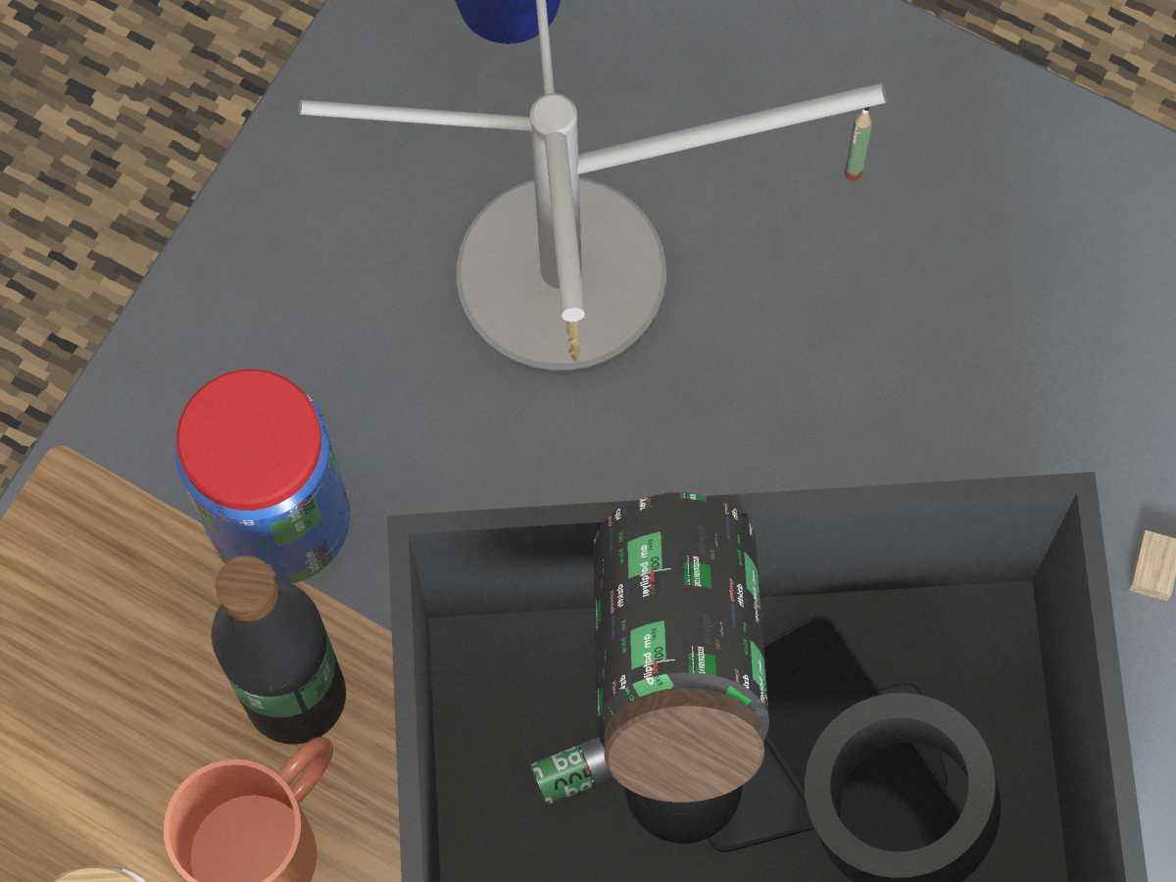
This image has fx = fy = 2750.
Give the depth of the bottle at pixel (275, 653) relative to the camera.

Roughly 4.8ft from the viewpoint.

Along the viewing direction, how far away is the jar at pixel (679, 648)?

Estimated at 4.5ft.

Is point (1076, 592) located more distant from the camera compared to point (328, 42)? (Y/N)

N

Tell me the distance from the camera to point (806, 689).

The camera is 5.2ft from point (806, 689).

how far away is point (231, 869) from the camera in this shot

It's 5.2ft away.

What's the distance from my viewpoint to point (604, 583)?

About 4.7ft.

